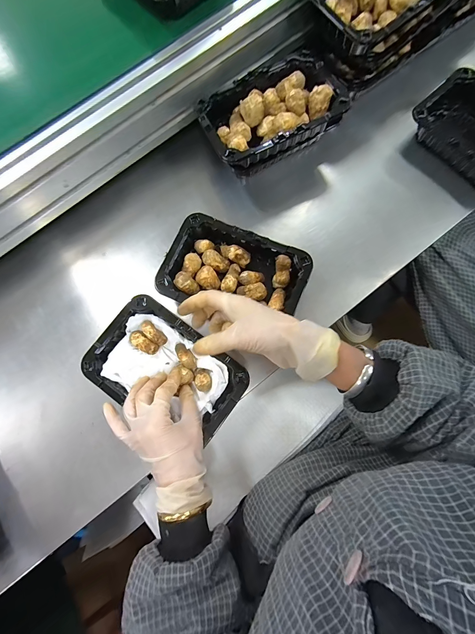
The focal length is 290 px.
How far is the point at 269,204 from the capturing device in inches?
18.70

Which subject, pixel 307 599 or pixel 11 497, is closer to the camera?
pixel 307 599

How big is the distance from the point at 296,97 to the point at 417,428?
1.400 feet

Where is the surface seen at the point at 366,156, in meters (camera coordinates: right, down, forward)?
(0.204, -0.254, 0.458)

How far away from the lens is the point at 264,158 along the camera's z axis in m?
0.411

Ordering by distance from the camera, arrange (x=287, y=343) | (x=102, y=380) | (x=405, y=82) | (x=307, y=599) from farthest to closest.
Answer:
(x=405, y=82)
(x=102, y=380)
(x=287, y=343)
(x=307, y=599)

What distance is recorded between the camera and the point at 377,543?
170 millimetres

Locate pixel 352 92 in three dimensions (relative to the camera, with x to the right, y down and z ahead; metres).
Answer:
(0.181, -0.354, 0.457)

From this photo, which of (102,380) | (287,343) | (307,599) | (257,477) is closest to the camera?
(307,599)

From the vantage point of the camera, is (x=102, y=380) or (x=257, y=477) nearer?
(x=102, y=380)

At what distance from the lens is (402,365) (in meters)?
0.293

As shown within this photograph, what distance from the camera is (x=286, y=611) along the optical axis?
0.202 meters

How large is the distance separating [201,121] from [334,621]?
0.514m

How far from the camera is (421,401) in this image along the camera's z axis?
0.265 m

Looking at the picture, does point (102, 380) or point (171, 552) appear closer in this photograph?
point (171, 552)

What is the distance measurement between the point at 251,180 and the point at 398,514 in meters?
0.457

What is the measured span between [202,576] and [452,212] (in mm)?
559

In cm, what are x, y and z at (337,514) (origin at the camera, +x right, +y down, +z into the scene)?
(7.9, 15.7, 23.0)

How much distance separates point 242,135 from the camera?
399 mm

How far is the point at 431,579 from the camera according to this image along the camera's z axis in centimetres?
13.7

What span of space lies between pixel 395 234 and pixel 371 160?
12.8 centimetres

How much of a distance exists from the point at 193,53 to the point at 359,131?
0.276m

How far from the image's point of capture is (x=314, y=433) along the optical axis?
0.402 metres
